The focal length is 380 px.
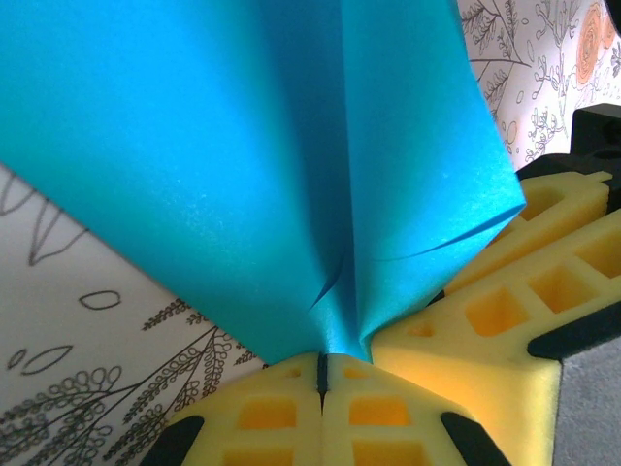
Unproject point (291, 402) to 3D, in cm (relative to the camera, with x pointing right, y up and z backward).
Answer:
(-0.4, -3.1, -6.9)

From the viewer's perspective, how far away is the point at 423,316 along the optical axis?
84 mm

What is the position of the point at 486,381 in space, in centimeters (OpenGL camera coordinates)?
(3.1, -2.7, -6.8)

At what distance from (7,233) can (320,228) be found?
53mm

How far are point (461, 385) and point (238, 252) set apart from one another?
50 millimetres

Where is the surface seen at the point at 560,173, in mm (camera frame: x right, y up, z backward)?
(62, 15, -94)

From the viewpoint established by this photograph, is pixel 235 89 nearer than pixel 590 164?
Yes

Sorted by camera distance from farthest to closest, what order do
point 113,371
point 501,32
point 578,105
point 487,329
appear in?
point 578,105
point 501,32
point 487,329
point 113,371

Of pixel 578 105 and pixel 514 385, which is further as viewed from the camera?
pixel 578 105

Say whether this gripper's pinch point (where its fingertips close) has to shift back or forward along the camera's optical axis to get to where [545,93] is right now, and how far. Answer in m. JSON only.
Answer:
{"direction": "forward", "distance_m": 0.073}

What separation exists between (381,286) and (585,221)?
0.048 m

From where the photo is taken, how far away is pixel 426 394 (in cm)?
6.8

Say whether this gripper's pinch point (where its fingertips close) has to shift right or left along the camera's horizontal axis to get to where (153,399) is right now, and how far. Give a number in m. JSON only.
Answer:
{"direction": "left", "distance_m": 0.030}

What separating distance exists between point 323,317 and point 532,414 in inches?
1.74

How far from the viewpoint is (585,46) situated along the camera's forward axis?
191mm

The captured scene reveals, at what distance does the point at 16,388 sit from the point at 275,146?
5.4cm

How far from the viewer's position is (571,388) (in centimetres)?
6.3

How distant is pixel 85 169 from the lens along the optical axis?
5.1cm

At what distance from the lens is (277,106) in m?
0.070

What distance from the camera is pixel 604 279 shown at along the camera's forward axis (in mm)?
67

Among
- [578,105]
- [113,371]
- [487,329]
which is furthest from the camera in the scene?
[578,105]

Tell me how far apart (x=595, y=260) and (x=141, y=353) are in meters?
0.089

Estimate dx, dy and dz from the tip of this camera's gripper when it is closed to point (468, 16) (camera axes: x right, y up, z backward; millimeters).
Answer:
(43, 98, -16)

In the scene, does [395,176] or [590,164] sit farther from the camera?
[590,164]

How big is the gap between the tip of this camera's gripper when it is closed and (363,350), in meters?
0.012

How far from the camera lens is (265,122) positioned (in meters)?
0.069

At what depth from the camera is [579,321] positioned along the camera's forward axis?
63mm
